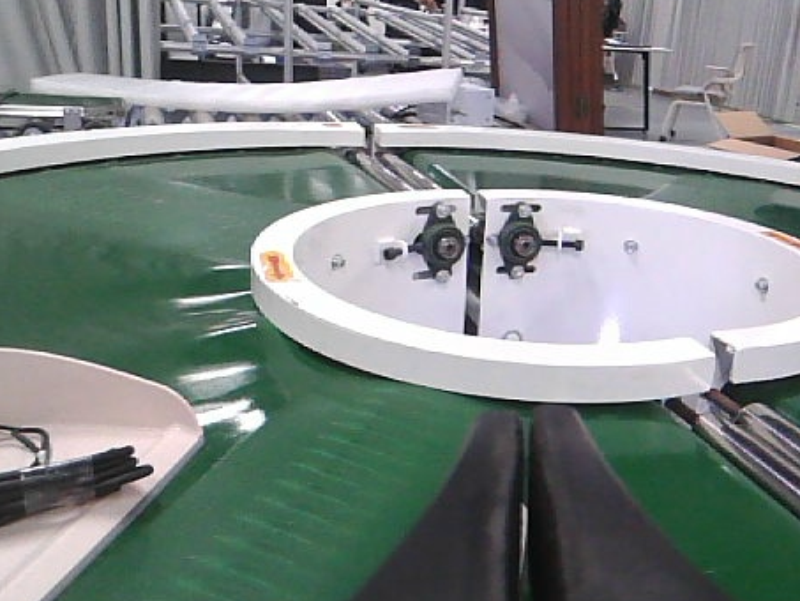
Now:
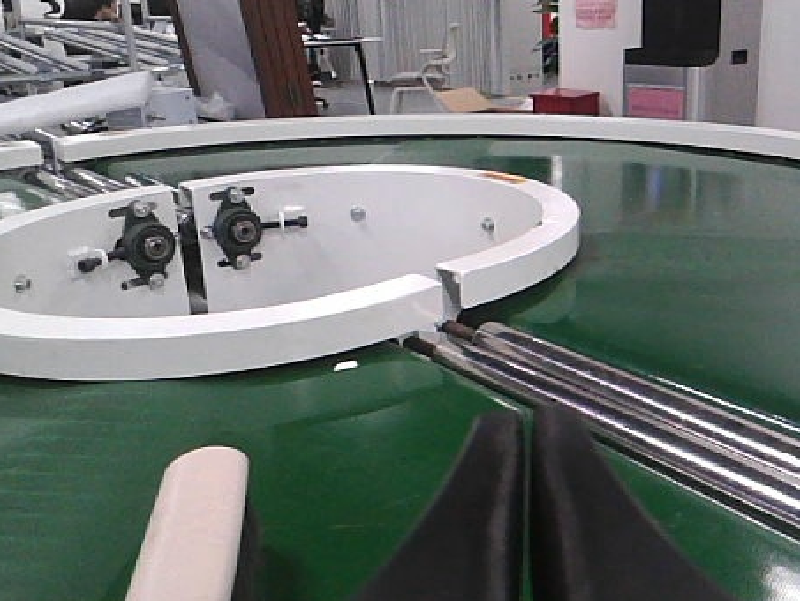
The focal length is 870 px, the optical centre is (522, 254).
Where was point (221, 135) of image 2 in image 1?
[515, 141]
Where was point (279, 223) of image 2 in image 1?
[557, 243]
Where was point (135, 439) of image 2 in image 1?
[421, 446]
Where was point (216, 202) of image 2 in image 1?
[505, 213]
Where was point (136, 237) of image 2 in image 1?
[434, 236]
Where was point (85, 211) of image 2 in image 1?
[397, 205]
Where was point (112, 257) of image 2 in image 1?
[411, 249]
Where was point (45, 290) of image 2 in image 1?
[353, 270]
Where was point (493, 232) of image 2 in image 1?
[766, 294]
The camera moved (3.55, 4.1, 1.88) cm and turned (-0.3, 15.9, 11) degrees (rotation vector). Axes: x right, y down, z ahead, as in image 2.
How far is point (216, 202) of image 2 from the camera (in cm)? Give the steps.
Match in image 1: (505, 213)
Lens distortion: small
Without the rotation = (505, 213) rotated by (0.3, -15.9, -11) degrees = (249, 235)
Shift in x = 249 - 216 = 33 px
Pixels from centre = 249 - 522 = -273 px
Depth = (focal length · move right - pixels from centre · move ahead) / shift = (870 · 3.55 - (-273) · 1.88) / 33 = (3088.5 - (-513.24)) / 33 = 3601.74 / 33 = 109.1 cm
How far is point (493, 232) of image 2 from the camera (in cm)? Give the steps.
Match in image 1: (766, 294)
Lens distortion: small
Without the rotation = (766, 294) rotated by (0.3, -15.9, -11) degrees = (522, 265)
Shift in y = 265 - 232 = 33 px
Pixels from centre = 265 - 254 = 11 px
Depth = (focal length · move down - pixels from centre · move ahead) / shift = (870 · 4.1 - 11 · 1.88) / 33 = (3567 - 20.68) / 33 = 3546.32 / 33 = 107.5 cm
